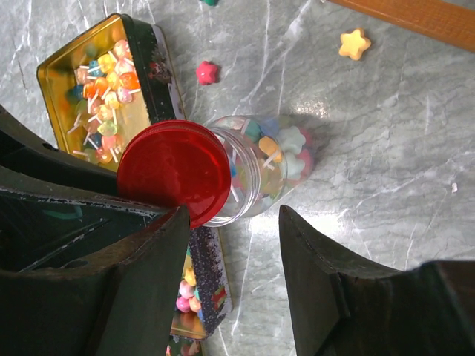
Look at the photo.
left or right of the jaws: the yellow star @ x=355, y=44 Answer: Right.
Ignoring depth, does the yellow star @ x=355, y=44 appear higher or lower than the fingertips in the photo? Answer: Higher.
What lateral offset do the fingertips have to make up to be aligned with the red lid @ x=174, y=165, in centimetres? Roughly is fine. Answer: 3 centimetres to the left.
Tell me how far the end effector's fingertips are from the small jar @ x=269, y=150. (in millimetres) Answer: Roughly 84 millimetres.
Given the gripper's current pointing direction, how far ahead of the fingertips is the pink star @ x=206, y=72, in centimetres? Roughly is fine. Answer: Roughly 19 centimetres.
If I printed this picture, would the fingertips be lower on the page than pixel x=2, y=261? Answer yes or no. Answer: No.
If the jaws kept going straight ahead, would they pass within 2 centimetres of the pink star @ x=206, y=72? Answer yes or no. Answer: No.
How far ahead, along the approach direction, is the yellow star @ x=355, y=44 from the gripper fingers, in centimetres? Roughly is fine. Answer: Roughly 14 centimetres.
